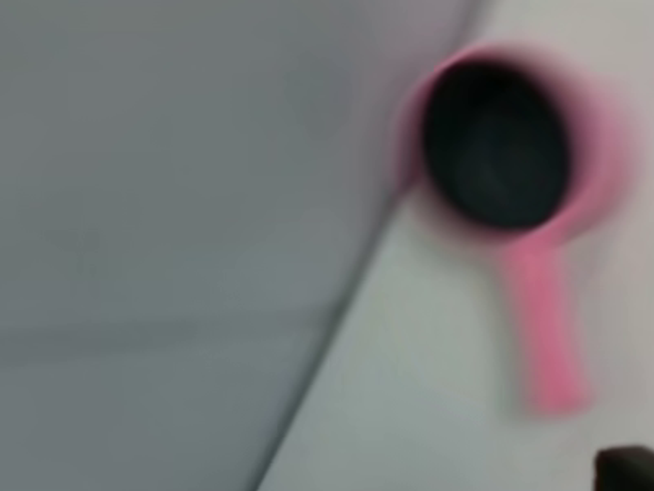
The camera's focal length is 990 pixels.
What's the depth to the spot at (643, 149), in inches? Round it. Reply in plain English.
Measured from the camera, the spot at (643, 149) is 17 inches away.
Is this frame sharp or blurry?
Blurry, soft focus
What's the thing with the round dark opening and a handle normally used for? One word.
Cooking
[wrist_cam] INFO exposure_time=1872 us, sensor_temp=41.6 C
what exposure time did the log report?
1872 us
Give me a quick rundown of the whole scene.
A pink pan-like object with a dark round interior and a straight handle sits on a pale surface on the right. The left side is a plain grey area, split from the pale one by a dark diagonal edge. A small dark shape pokes in at the bottom right corner.
